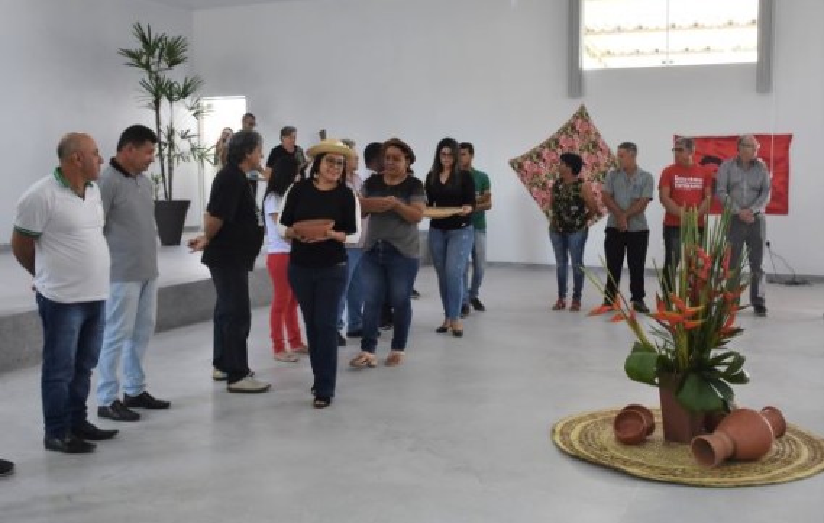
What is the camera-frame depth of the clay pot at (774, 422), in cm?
362.0
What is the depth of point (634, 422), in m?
3.65
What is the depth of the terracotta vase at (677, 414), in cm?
361.3
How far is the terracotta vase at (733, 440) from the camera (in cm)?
335.7
